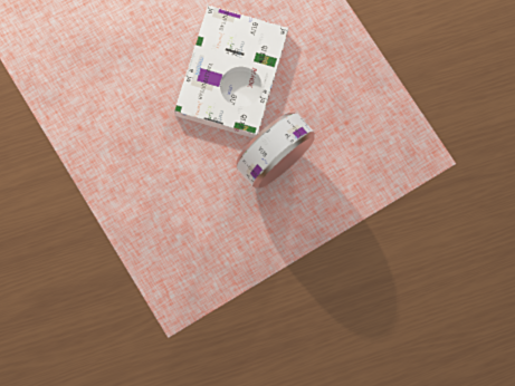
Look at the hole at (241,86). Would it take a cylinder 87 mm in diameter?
No.

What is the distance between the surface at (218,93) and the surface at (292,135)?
About 122 mm.

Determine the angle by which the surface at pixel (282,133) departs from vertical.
About 82°.

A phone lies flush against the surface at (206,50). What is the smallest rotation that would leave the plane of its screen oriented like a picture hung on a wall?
About 90°.

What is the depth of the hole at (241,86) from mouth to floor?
About 12 mm.

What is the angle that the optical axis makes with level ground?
About 75°.

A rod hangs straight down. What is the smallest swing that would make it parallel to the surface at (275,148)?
About 77°.

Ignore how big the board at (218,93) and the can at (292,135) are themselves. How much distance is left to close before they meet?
About 14 mm.

